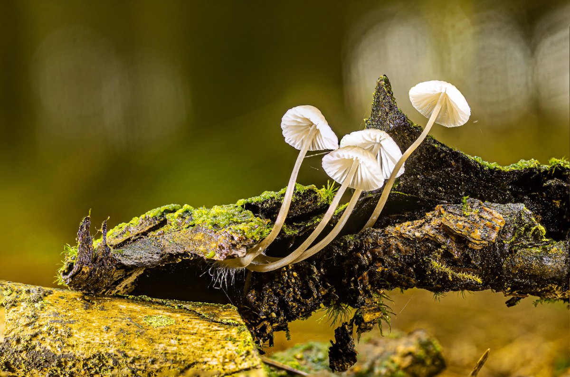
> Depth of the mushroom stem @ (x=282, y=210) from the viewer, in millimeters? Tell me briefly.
The depth of the mushroom stem @ (x=282, y=210) is 77 mm.
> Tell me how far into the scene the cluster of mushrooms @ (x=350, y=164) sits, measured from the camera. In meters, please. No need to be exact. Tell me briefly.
From the viewpoint of this photo, the cluster of mushrooms @ (x=350, y=164) is 0.08 m away.
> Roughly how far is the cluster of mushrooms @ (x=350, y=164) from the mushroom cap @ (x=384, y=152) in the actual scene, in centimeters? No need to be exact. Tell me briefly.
The estimated distance from the mushroom cap @ (x=384, y=152) to the cluster of mushrooms @ (x=350, y=164) is 1 cm.
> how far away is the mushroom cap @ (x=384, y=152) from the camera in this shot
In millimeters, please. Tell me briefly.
Seen from the camera, the mushroom cap @ (x=384, y=152) lies at a depth of 86 mm.
